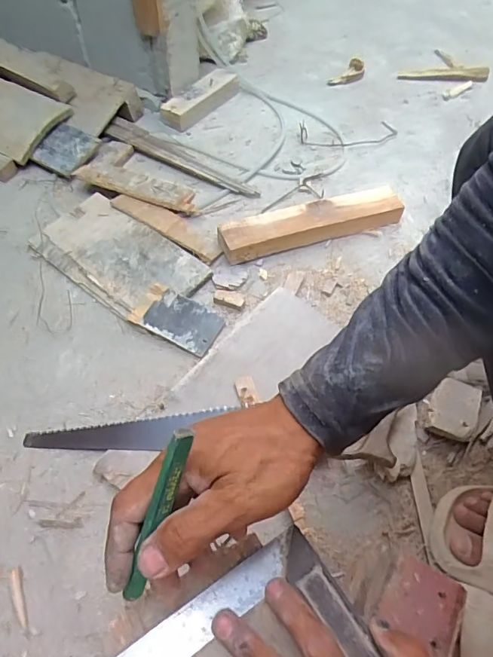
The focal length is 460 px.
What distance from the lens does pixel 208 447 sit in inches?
10.77

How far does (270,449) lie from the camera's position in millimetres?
275

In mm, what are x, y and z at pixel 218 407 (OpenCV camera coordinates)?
(-36, 100, 586)

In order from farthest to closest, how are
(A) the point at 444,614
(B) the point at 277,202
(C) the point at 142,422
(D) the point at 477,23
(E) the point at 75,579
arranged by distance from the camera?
(D) the point at 477,23 → (B) the point at 277,202 → (C) the point at 142,422 → (E) the point at 75,579 → (A) the point at 444,614

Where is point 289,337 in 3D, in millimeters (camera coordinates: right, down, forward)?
(61, 13, 651)

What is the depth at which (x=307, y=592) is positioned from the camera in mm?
326

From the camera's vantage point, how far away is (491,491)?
54.1cm

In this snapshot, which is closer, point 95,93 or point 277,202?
point 277,202

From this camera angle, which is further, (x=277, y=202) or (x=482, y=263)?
(x=277, y=202)

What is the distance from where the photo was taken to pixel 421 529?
538 millimetres

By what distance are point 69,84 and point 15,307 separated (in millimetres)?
526

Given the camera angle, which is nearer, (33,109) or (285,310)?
(285,310)

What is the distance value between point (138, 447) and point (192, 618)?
0.902 feet

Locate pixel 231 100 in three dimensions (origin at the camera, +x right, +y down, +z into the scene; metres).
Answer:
(-0.033, -0.506, 1.027)

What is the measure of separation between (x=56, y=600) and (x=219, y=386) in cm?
29.2

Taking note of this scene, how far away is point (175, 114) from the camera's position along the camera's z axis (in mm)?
960

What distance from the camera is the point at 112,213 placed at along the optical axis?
0.791m

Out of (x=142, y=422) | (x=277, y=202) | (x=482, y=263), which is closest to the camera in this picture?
(x=482, y=263)

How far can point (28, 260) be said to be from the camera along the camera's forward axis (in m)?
0.751

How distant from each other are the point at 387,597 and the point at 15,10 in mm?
1386

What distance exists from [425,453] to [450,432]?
4.2cm

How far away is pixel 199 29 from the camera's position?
39.66 inches

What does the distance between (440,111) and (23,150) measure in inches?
34.18
